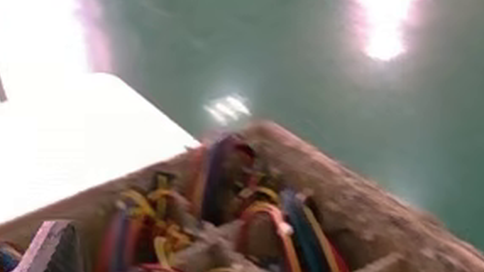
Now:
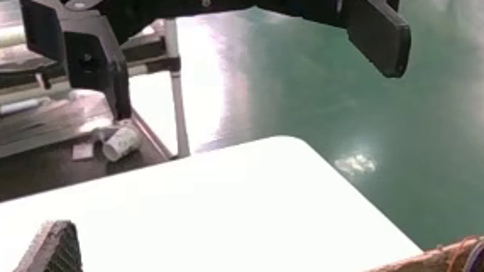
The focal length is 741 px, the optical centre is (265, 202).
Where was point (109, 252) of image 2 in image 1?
out of view
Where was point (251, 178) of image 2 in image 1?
[62, 120]
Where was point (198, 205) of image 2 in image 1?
[5, 153]
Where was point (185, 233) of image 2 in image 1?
out of view
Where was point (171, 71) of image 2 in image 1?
out of view
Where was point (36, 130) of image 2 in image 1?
out of view
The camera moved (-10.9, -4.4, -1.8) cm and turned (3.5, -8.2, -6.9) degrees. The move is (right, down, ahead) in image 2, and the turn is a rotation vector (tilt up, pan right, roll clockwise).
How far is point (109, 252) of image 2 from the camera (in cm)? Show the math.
Same point in image 1: out of view, so can't triangulate
Depth by eye: about 102.1 cm
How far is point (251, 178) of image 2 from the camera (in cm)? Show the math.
Same point in image 1: (62, 120)
Lens distortion: small
Without the rotation = (62, 120) rotated by (-3.5, 8.2, 6.9) degrees = (181, 150)
Parallax in x = 181 - 251 = -70 px
Pixels from centre = 181 - 265 = -84 px
Depth = (focal length * move right - pixels from centre * move ahead) / parallax = (741 * (-10.9) - (-84) * (-1.8)) / (-70) = (-8076.9 - 151.2) / (-70) = -8228.1 / (-70) = 117.5 cm
